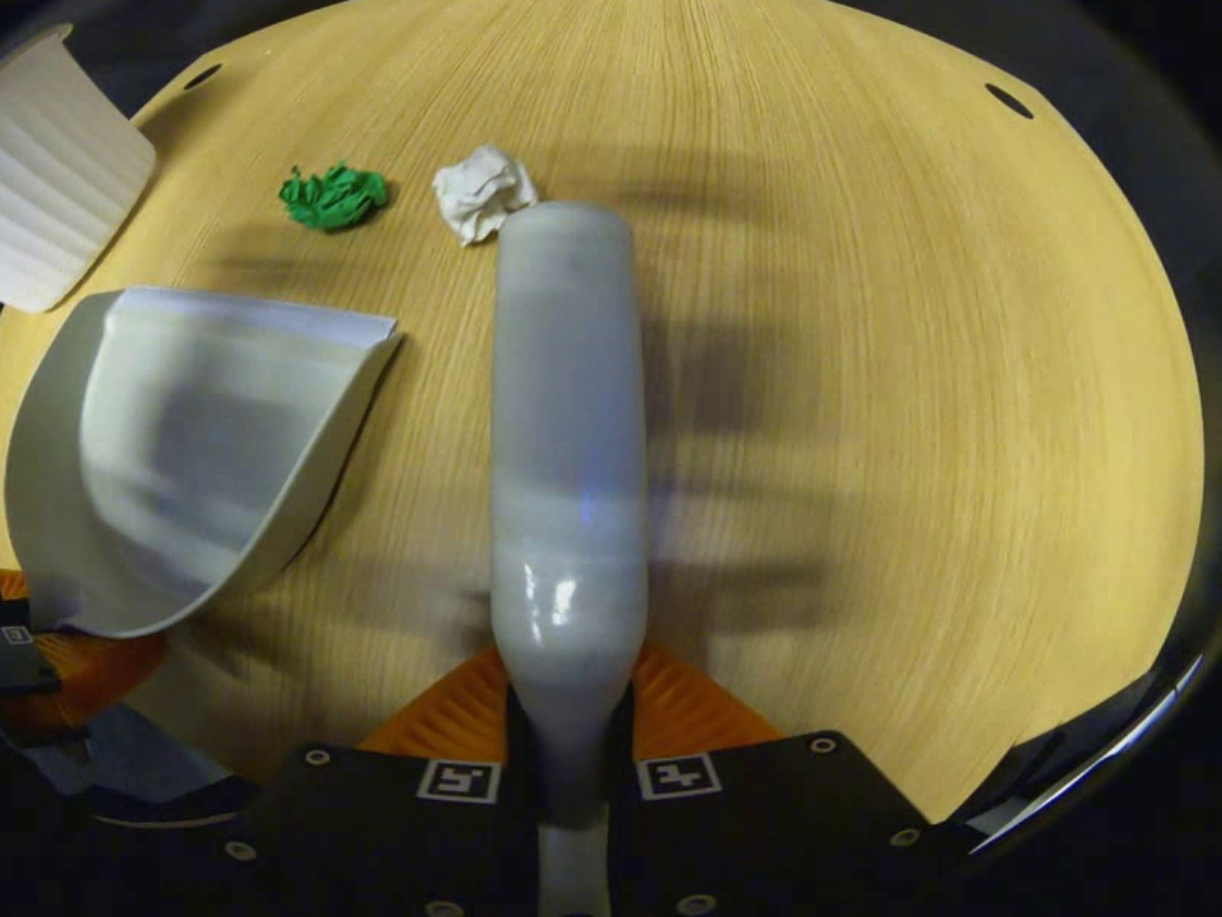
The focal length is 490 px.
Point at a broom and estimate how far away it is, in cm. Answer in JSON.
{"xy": [564, 437], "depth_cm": 10.6}
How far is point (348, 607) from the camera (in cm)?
15.1
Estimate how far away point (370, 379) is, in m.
0.161
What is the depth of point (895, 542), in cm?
13.3
